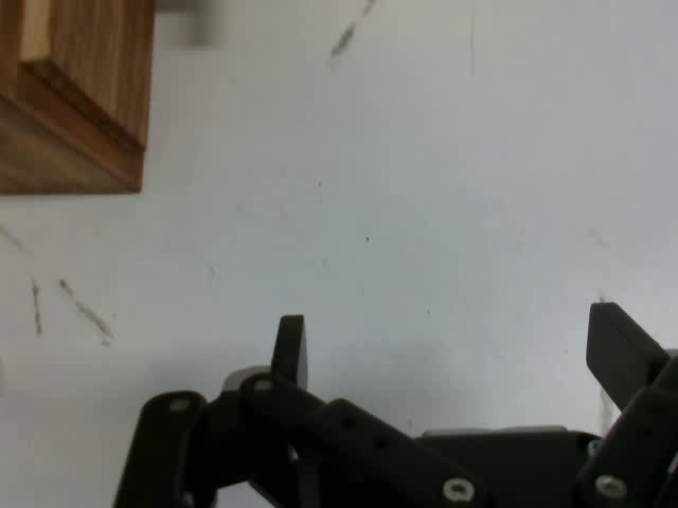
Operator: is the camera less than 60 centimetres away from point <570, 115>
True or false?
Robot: True
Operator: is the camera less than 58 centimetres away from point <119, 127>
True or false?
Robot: True
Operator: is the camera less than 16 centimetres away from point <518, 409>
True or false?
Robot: False
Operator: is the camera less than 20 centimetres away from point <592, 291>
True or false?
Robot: False
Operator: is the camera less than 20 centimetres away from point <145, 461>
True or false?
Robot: True
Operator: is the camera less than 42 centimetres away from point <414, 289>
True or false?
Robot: True
